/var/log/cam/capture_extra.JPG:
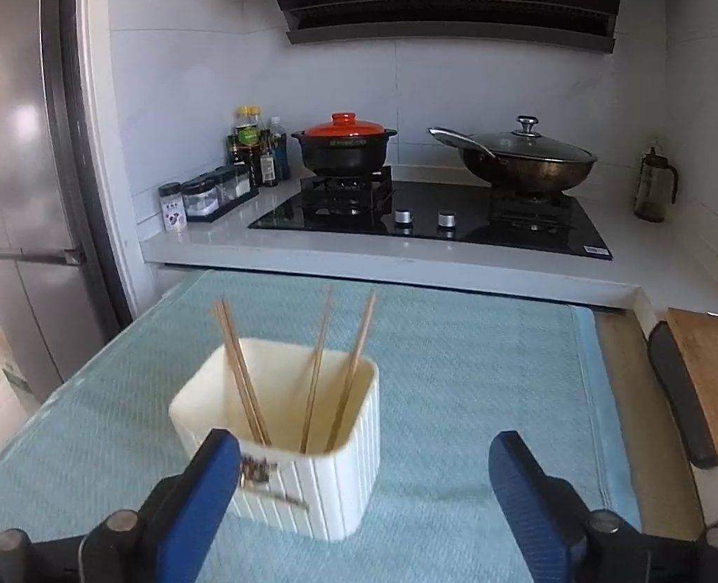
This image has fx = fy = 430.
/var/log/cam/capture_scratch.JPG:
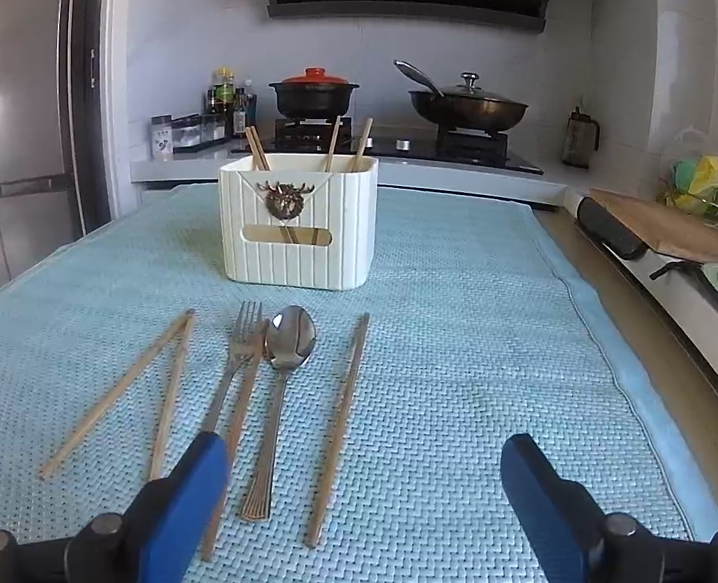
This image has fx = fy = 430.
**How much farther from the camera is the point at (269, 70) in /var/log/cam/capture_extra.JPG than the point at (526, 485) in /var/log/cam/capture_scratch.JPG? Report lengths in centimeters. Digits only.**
111.4

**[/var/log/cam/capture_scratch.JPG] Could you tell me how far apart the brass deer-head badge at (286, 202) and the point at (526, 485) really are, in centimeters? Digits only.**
37.0

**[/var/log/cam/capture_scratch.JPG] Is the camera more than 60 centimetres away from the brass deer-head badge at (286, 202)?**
no

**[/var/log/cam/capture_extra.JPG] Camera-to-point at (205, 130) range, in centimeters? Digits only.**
108.2

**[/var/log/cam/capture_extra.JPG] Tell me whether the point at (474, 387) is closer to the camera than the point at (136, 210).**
yes

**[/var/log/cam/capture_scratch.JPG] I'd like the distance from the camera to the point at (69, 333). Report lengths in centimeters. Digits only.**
35.8

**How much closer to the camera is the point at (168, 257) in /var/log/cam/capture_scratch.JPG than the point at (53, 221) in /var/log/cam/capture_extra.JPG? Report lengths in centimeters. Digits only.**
35.9

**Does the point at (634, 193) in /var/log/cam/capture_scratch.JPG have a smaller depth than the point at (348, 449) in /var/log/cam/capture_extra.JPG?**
no

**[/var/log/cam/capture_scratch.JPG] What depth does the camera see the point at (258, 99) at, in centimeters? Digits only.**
139.0

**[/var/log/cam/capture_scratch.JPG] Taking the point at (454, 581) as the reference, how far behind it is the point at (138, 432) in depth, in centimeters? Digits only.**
8.2

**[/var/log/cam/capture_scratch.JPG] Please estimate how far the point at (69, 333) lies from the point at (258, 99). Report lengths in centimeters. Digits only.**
126.2

